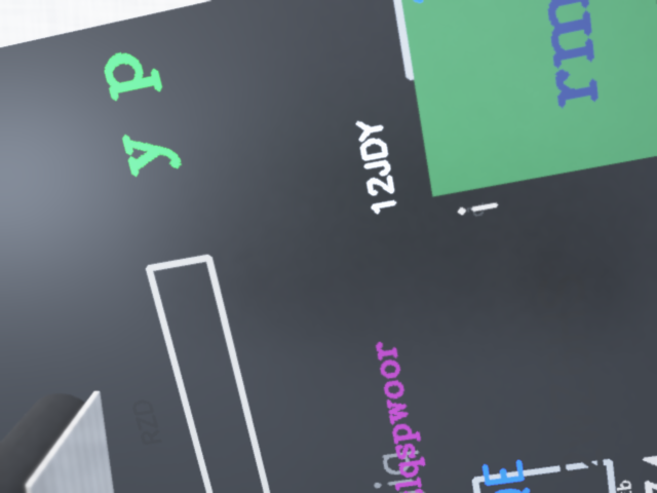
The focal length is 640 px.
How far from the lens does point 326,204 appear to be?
13.5 centimetres

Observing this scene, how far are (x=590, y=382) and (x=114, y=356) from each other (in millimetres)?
107

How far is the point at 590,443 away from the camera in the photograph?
0.474 feet

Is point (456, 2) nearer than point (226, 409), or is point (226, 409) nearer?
point (456, 2)

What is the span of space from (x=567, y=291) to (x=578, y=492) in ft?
0.161

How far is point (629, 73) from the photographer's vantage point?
125 mm

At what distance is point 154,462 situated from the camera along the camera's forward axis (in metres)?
0.153

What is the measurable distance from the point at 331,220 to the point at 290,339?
2.9 centimetres

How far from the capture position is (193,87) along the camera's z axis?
0.131 m

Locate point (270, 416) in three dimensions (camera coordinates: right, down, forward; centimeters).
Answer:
(-1.3, 3.9, 14.8)

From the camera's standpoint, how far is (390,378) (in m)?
0.144

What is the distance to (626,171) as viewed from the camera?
13.0 cm

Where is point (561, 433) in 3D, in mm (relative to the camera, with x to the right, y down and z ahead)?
(52, 42, 144)

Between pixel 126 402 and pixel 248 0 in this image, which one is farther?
pixel 126 402

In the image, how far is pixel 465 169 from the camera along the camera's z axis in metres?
0.132
